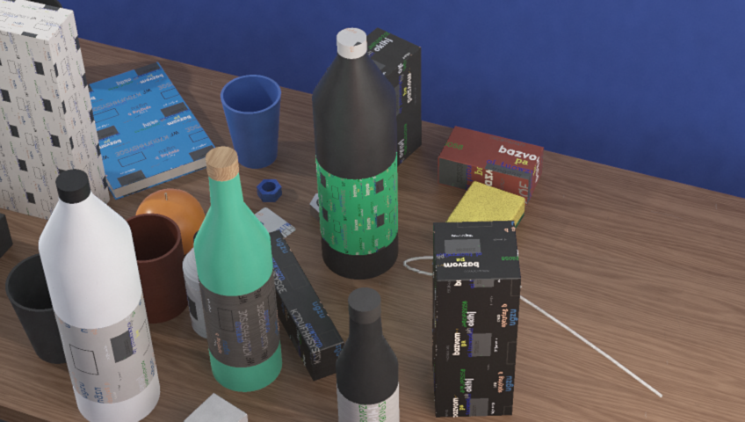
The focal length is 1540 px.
- depth to the spot at pixel [352, 3] (feet): 6.9
- spatial distance the cup at [253, 119] to the book at [145, 131] (feet): 0.6
- the cup at [253, 119] camera depth (feet): 5.9
- camera-to-book at [145, 131] distance (feet): 6.3
- the spot at pixel [227, 162] distance from lens (feet): 4.7
